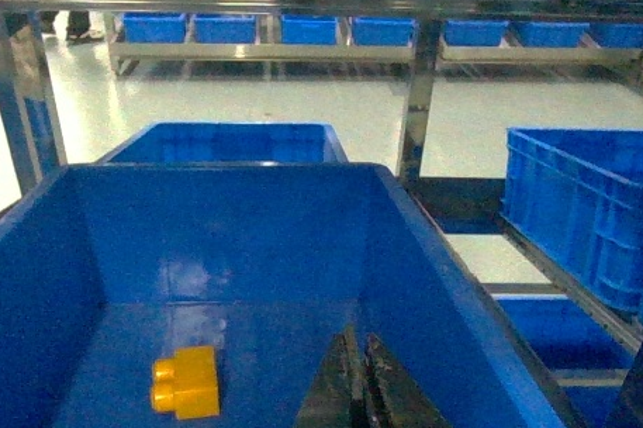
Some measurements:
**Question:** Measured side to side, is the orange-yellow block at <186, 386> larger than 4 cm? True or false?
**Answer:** True.

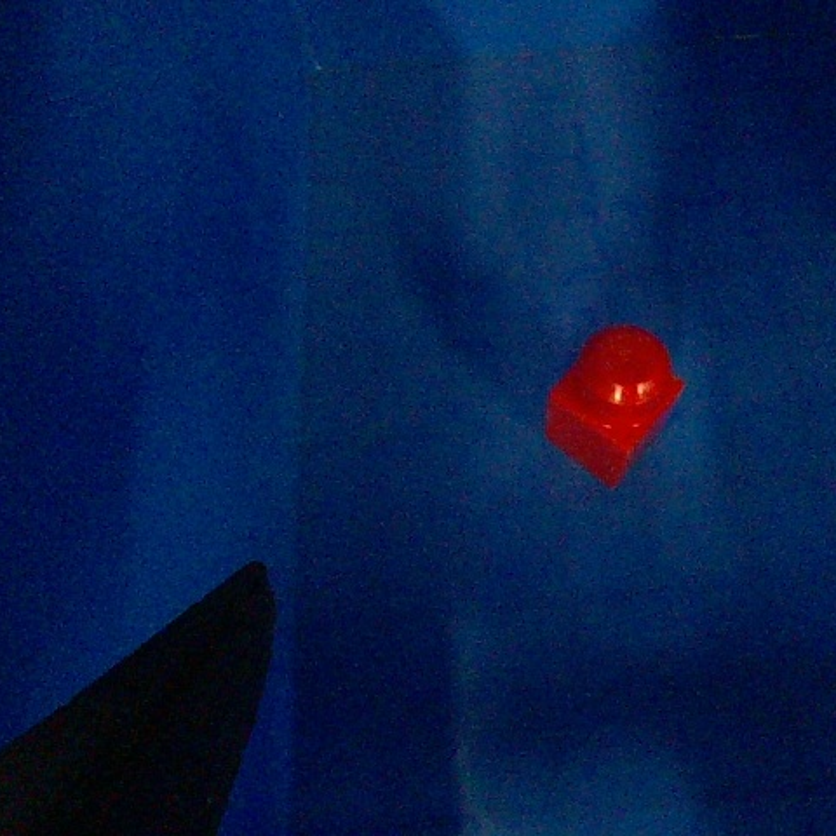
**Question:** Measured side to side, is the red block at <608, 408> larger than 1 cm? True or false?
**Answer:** True.

